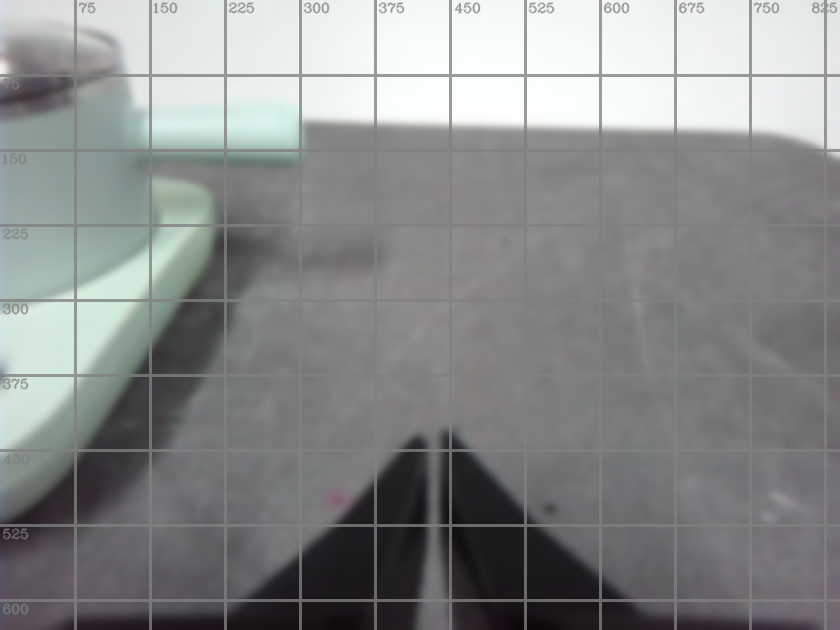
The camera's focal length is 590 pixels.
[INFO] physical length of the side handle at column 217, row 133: 79 mm.
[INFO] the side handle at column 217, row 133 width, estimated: 28 mm.
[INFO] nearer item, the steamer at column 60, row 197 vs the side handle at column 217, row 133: The steamer.
